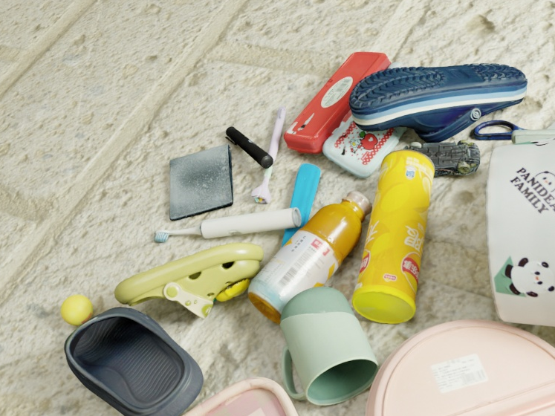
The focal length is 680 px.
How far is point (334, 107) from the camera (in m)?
0.952
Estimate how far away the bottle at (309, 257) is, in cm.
83.0
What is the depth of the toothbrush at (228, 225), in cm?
91.7
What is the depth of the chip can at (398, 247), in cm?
81.6
